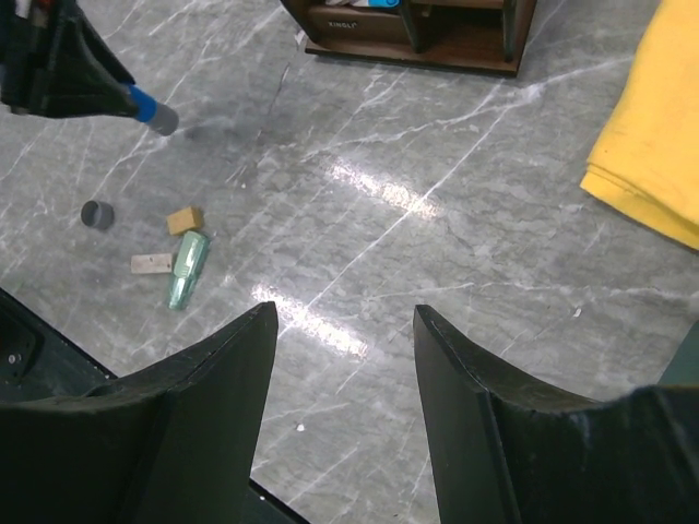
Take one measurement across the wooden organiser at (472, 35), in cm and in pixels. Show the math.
Real span ≈ 19.1 cm
Opposite edges: (308, 38), (525, 38)
Apparent span = 525 - 308 = 217 px
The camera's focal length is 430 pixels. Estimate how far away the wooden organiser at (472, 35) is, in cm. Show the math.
Depth = focal length × real span / apparent span = 430 × 19.1 / 217 = 37.8 cm
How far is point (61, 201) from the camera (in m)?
0.523
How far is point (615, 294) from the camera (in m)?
0.329
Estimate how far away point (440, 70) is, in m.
0.382
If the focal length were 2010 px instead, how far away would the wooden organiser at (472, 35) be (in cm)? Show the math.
Depth = focal length × real span / apparent span = 2010 × 19.1 / 217 = 176.9 cm
